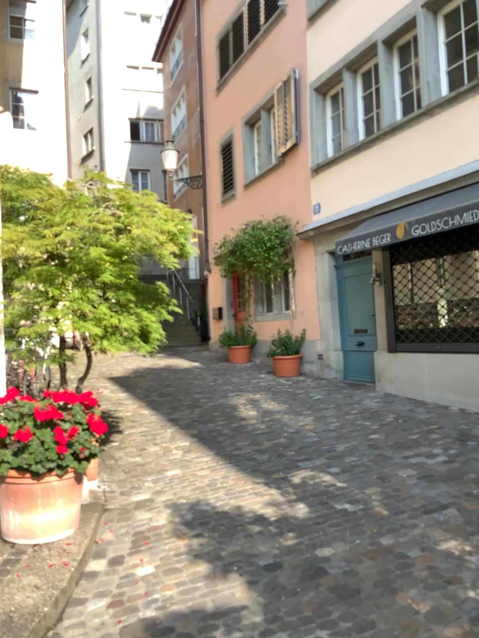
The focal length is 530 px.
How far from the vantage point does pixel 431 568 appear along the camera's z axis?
2.67 metres

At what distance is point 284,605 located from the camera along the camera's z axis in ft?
7.87

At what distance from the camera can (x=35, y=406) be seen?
116 inches

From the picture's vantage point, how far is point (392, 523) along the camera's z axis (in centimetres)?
318

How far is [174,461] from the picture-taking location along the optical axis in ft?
15.3

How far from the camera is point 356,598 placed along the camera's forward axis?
2432 millimetres

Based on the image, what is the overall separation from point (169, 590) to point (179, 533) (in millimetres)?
632

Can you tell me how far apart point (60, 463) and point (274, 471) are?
1.92 meters

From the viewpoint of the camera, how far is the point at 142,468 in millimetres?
4473

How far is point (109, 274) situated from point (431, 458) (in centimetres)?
295

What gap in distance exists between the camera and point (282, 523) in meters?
3.29

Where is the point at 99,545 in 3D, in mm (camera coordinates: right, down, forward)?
(-821, 1335, 3084)

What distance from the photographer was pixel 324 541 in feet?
9.88

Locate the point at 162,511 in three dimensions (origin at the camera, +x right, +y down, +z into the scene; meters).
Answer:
(-0.53, 1.31, 3.56)

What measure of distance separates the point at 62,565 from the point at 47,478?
1.54 ft

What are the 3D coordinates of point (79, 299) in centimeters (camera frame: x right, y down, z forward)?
(-108, -12, 355)
